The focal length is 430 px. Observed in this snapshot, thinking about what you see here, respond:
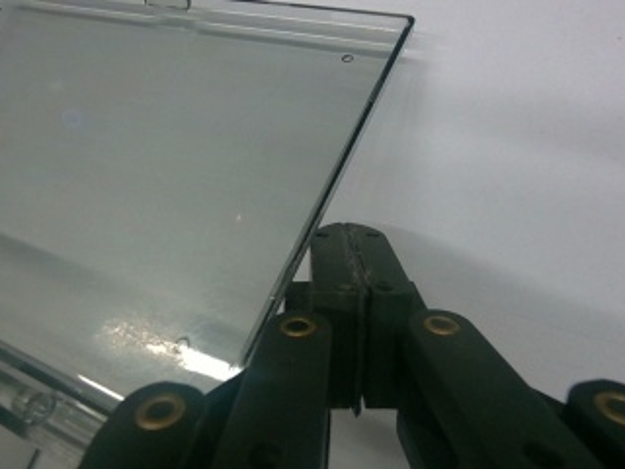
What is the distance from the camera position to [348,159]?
125mm

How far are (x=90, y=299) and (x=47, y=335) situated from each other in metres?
0.014

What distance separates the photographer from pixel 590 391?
57 millimetres

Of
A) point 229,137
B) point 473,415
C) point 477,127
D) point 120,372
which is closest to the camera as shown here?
point 473,415

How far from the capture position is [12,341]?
0.117 metres

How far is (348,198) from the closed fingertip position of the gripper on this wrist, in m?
0.016

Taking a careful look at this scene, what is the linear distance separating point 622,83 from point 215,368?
0.127 metres

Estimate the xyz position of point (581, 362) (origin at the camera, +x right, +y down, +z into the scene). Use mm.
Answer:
(61, 29, 96)

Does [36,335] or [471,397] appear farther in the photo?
[36,335]

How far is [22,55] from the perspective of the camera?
181 millimetres

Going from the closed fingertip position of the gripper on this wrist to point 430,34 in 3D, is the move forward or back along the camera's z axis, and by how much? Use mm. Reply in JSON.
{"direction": "forward", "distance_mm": 21}

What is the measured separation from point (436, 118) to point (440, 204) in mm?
27

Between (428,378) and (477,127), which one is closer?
(428,378)

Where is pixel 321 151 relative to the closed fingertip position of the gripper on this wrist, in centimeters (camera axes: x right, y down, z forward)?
(-0.5, -3.0, 1.1)

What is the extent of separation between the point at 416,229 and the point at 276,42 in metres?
0.085

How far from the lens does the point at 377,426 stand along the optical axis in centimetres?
8.3

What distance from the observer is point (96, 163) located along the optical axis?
0.150m

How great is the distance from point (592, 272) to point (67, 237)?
0.505 ft

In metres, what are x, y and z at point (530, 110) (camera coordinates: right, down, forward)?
(0.060, -0.034, 0.118)

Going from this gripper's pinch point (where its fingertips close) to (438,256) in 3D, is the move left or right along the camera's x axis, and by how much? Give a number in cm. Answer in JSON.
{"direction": "right", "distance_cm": 2.6}

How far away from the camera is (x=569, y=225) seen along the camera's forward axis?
10.6cm

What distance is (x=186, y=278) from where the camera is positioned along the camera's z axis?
126 millimetres

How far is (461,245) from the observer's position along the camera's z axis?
11.1cm

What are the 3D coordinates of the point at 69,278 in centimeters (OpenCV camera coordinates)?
(-7.6, 1.4, 13.1)

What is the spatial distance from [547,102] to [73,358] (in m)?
0.143

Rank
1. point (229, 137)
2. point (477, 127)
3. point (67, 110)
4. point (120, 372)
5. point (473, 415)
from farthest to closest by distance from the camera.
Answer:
point (67, 110)
point (229, 137)
point (477, 127)
point (120, 372)
point (473, 415)
